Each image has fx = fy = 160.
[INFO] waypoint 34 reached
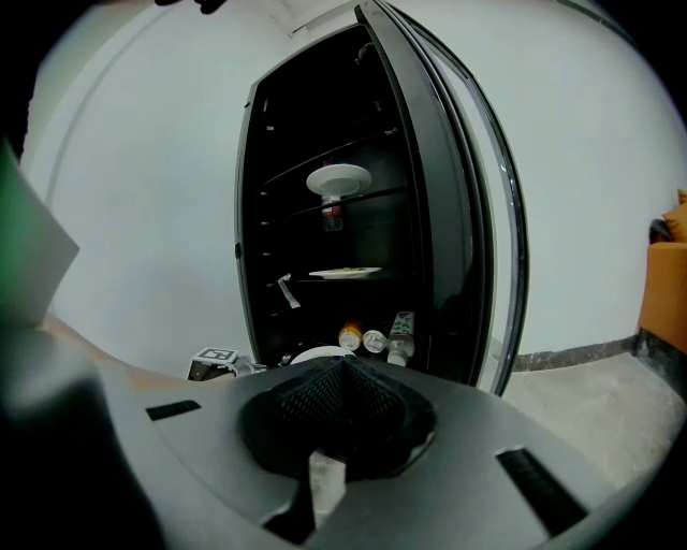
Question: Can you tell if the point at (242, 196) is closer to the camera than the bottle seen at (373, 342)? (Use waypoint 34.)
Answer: Yep.

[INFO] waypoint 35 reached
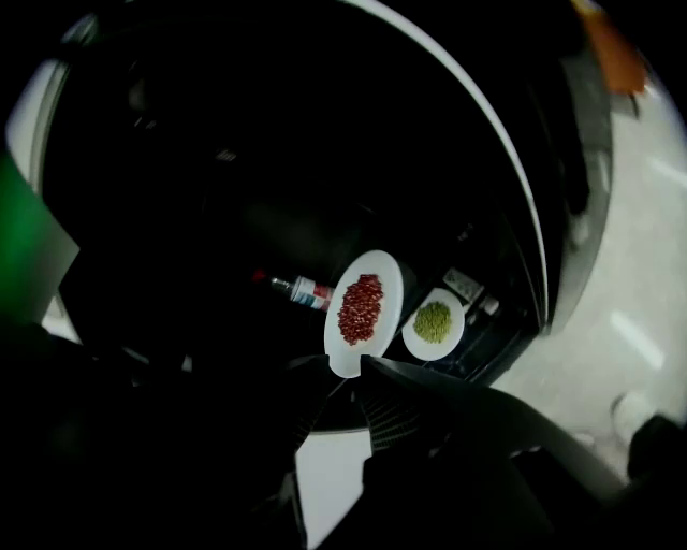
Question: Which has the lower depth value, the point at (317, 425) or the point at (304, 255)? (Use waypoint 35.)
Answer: The point at (317, 425).

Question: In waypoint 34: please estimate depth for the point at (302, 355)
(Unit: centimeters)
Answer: 39.2 cm.

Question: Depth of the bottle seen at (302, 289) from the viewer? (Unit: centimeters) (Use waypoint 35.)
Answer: 36.3 cm.

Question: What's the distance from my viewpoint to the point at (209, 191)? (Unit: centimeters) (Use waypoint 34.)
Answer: 44.6 cm.

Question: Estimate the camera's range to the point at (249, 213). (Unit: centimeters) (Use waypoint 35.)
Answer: 30.9 cm.

